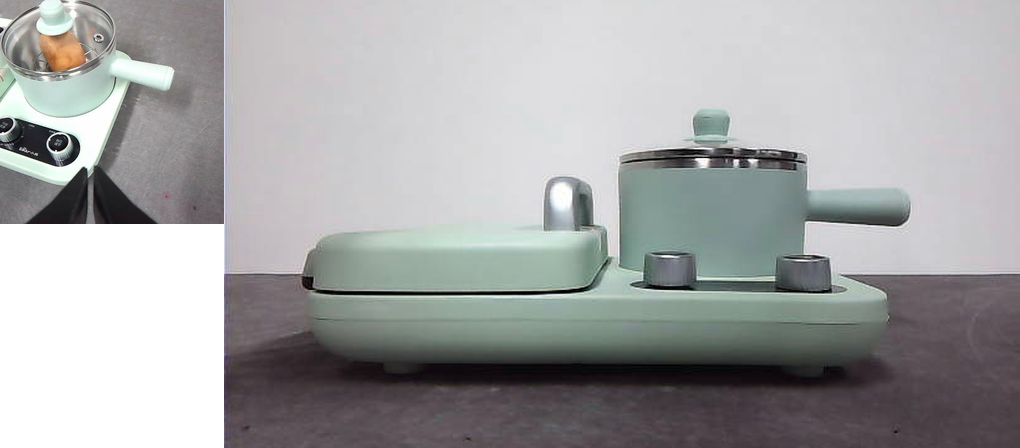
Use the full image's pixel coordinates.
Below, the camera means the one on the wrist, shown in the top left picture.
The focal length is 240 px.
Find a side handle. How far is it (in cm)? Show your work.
Location: (143, 75)
Endpoints: (111, 62), (172, 80)
Size in pixels = √((172 − 111)² + (80 − 62)²) = 64 px
Actual size ≈ 8.3 cm
Distance from the camera = focal length × actual size ÷ size in pixels = 240 × 8.3 ÷ 64 = 31.1 cm
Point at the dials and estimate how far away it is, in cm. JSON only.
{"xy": [59, 143], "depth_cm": 31.4}
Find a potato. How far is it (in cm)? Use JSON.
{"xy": [62, 49], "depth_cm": 32.8}
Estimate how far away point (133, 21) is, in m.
0.580
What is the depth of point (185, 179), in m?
0.347
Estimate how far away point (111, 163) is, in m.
0.372
